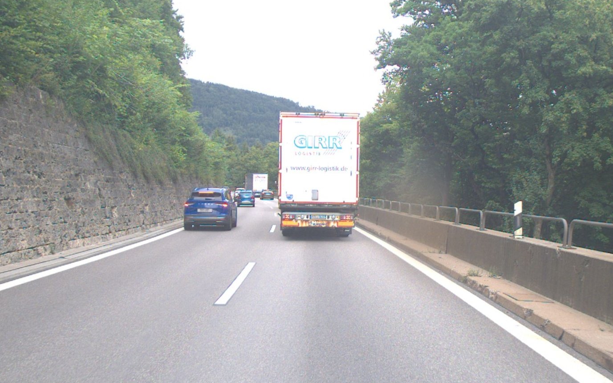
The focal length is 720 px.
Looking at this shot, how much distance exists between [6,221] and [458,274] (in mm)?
8948

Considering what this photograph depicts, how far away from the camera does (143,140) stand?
29.8m

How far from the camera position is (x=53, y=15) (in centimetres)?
1946

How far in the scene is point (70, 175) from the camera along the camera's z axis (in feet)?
62.9

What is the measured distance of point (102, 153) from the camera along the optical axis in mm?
22798

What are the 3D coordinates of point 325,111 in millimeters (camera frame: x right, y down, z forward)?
(592, -2350, 22200)

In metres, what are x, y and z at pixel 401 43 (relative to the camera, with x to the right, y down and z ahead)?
(5.09, -7.54, 38.31)

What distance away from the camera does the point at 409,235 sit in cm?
2393

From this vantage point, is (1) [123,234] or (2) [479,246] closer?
(2) [479,246]

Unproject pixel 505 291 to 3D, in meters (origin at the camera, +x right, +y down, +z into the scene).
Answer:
(2.98, 1.42, 10.64)

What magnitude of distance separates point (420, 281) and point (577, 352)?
18.6ft

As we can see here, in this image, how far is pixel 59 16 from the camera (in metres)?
19.8

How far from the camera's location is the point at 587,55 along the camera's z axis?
23.4 meters

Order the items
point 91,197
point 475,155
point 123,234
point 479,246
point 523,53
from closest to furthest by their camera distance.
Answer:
point 479,246 < point 91,197 < point 123,234 < point 523,53 < point 475,155

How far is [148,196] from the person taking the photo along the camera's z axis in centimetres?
2843

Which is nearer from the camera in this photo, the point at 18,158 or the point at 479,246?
the point at 479,246

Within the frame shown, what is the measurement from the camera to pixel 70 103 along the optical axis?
20368mm

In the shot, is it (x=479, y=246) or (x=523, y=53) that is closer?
(x=479, y=246)

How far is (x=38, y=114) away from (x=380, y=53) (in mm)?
32117

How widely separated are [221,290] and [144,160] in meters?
18.1

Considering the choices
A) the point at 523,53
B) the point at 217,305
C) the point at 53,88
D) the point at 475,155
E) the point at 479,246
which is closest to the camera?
the point at 217,305

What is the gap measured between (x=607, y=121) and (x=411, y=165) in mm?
27902

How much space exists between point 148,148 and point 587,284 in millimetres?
23392
